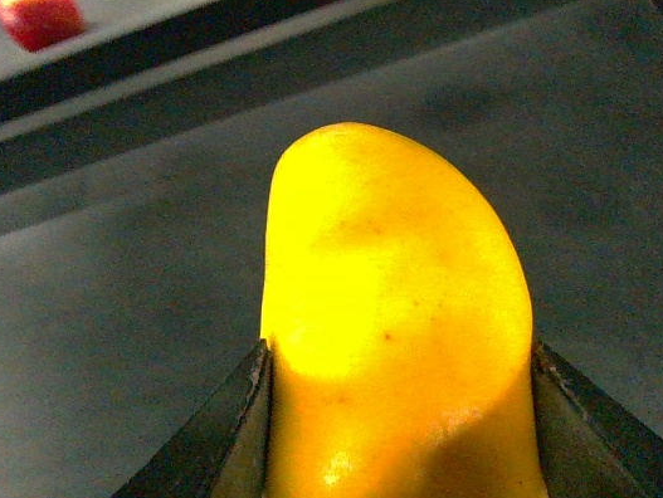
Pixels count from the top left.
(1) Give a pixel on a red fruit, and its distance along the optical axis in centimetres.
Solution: (37, 11), 65 centimetres
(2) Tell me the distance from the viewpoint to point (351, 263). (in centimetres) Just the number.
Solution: 9
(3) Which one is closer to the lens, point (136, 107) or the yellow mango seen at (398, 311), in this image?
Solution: yellow mango seen at (398, 311)
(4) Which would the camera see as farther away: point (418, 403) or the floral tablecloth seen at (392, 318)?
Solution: No floral tablecloth in this image.
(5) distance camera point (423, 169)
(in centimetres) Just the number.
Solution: 11
